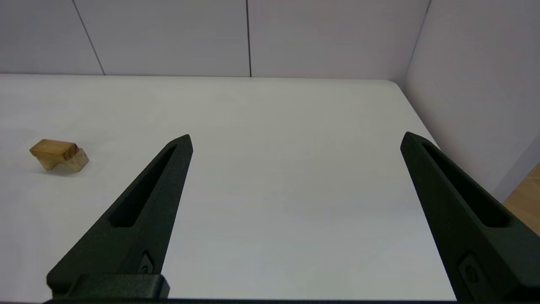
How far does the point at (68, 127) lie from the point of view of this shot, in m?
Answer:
0.522
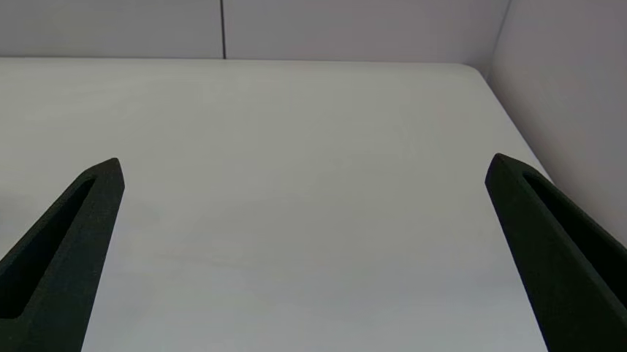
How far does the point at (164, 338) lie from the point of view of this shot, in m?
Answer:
0.323
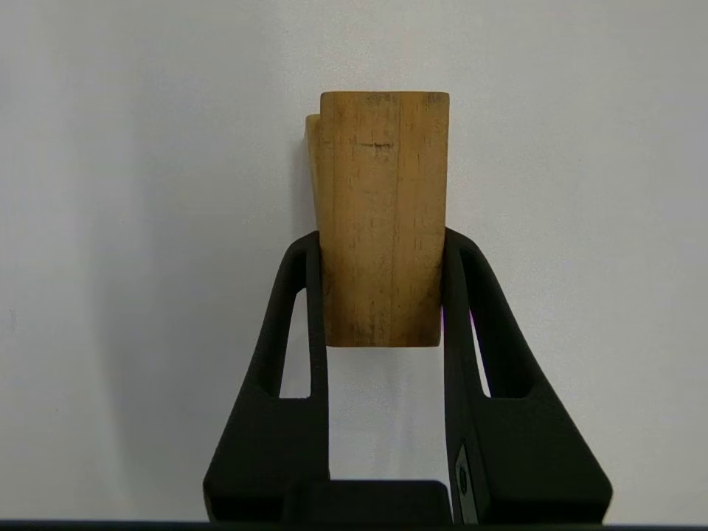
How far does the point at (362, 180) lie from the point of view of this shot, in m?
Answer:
0.116
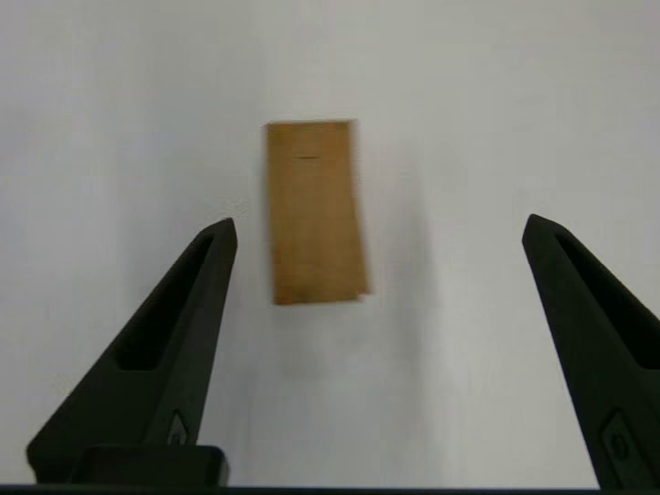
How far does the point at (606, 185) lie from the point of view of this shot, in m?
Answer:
0.217
